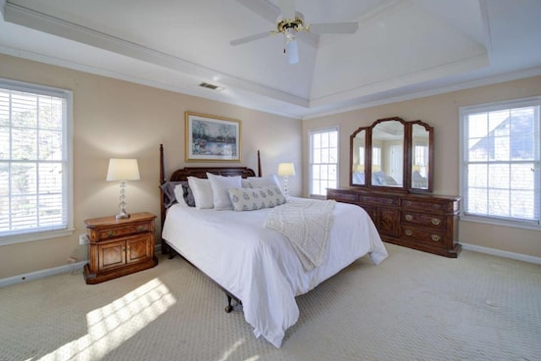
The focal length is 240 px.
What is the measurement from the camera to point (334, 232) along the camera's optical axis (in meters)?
2.58

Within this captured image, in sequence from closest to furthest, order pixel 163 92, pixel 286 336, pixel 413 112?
pixel 286 336 → pixel 163 92 → pixel 413 112

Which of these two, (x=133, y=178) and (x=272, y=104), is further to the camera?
(x=272, y=104)

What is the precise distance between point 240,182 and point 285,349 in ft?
7.55

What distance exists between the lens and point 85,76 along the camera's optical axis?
2882mm

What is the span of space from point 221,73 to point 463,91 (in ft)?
12.4

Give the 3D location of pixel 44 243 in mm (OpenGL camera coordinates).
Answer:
(-2697, -747, -2695)

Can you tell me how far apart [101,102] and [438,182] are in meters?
5.32

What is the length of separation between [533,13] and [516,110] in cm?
188

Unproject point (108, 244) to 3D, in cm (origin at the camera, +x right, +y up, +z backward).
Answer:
(-191, -75, -269)

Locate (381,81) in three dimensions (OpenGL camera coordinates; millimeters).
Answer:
(1866, 1680, -4042)

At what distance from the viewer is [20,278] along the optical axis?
2.56 meters

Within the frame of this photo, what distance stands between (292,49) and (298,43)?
134cm

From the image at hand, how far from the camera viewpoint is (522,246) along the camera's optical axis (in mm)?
3483

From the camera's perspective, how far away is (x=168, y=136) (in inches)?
145

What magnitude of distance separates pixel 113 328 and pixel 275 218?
1.68m

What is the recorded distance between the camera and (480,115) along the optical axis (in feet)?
12.2

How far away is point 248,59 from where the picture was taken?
11.5ft

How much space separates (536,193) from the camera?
133 inches

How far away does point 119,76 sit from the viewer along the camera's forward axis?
313 centimetres

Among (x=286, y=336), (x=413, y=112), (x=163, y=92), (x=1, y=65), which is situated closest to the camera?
(x=286, y=336)

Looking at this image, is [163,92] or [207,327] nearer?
[207,327]

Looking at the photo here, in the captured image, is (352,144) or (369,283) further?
(352,144)
